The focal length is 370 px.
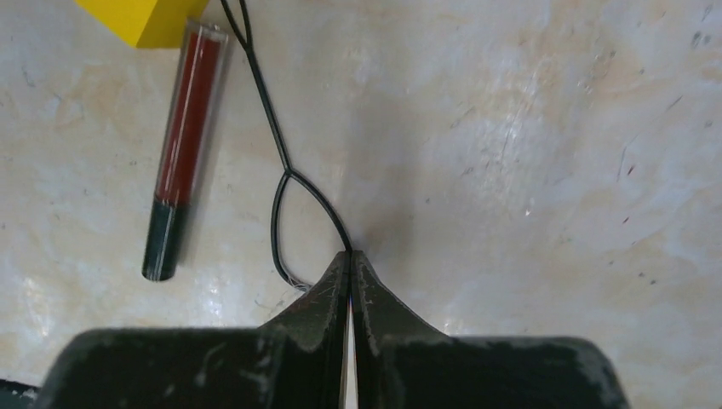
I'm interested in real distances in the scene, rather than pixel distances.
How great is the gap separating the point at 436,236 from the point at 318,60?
77 mm

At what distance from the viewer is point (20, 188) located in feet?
0.524

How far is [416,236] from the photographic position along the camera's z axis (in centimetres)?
14.4

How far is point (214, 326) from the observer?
0.183 meters

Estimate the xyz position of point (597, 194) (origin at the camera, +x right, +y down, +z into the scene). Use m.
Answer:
(0.083, -0.004, 0.129)

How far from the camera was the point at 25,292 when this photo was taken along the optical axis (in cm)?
18.4

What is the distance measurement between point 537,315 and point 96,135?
0.632 feet

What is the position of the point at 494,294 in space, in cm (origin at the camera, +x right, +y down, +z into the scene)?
(5.4, 3.6, 15.0)

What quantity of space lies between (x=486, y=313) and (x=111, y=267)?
171 mm

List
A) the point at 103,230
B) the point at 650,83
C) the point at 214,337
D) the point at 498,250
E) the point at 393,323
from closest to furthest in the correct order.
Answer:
the point at 214,337 → the point at 393,323 → the point at 650,83 → the point at 498,250 → the point at 103,230

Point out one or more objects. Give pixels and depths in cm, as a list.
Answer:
- red-and-black tube (183, 136): 13.0 cm

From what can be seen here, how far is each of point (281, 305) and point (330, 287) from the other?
0.241 ft

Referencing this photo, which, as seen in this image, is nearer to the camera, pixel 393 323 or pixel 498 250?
pixel 393 323

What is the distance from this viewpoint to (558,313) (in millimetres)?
149

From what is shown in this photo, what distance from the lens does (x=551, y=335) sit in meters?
0.154

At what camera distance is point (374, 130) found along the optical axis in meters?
0.130

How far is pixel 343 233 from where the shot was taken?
14.7cm

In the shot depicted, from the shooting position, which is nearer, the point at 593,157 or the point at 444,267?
the point at 593,157
